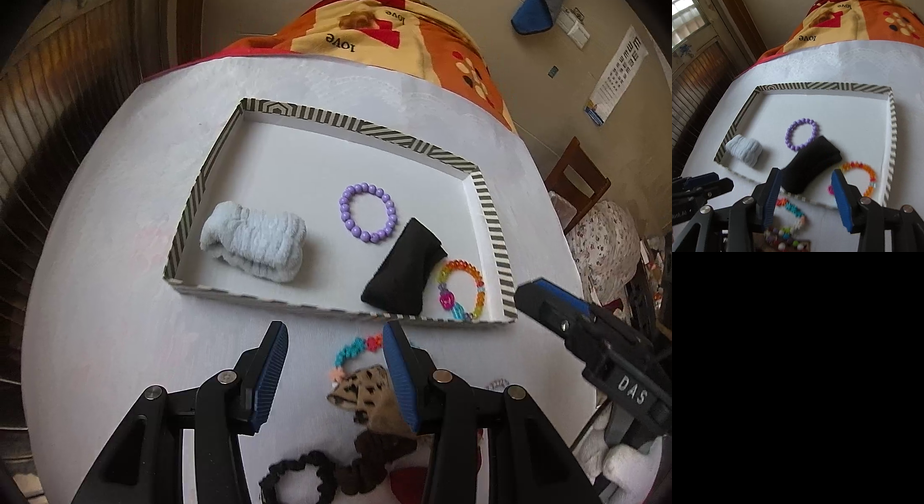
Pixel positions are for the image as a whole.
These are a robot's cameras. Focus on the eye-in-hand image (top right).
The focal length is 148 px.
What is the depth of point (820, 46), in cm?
35.8
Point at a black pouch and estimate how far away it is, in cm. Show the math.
Position in the image: (811, 165)
Edge pixels: (797, 152), (817, 176)
Size in pixels = √((817 - 797)² + (176 - 152)²) = 31 px
Real size ≈ 4.8 cm
Distance = focal length · real size / size in pixels = 148 · 4.8 / 31 = 22.9 cm
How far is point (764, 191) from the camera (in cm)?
8.5
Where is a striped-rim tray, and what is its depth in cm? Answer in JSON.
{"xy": [892, 138], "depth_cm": 20.0}
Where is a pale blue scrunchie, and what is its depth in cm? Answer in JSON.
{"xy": [744, 150], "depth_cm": 25.6}
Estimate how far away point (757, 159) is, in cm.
28.4
